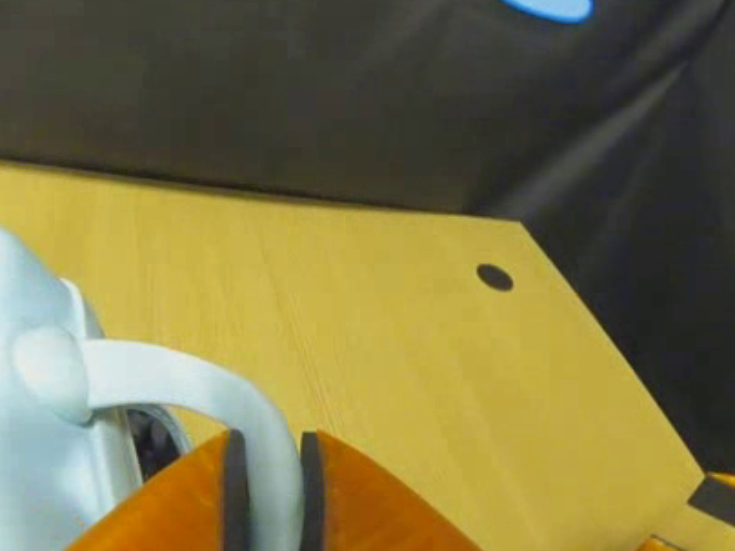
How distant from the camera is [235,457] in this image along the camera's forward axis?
0.417 feet

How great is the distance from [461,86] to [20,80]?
0.51 metres

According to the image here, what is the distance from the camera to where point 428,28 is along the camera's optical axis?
596mm

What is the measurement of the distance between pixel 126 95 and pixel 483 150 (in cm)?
47.9

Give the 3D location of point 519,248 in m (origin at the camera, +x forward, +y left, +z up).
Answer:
(0.834, -0.223, 0.041)

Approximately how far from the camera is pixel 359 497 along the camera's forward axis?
11.5 centimetres

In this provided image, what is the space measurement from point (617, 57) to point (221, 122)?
57.3 centimetres

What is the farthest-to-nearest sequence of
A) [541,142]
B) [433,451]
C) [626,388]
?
[541,142], [626,388], [433,451]

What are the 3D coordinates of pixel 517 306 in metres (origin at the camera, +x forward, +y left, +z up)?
(0.716, -0.189, -0.047)

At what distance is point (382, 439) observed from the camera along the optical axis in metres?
0.48

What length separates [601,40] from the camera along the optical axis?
0.70m

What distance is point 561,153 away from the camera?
830 mm

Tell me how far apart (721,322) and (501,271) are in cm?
49.2

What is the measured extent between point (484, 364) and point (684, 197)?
543 mm

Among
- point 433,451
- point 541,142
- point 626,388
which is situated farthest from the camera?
point 541,142

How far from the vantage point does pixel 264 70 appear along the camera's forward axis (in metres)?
0.57

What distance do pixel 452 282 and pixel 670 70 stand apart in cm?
53.4

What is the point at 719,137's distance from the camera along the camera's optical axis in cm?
82.8

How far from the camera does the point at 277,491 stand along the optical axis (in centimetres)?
12.2

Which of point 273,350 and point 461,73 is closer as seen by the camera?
point 273,350

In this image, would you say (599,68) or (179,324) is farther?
(599,68)

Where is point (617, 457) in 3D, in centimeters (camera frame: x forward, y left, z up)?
(56.1, -27.2, -22.7)
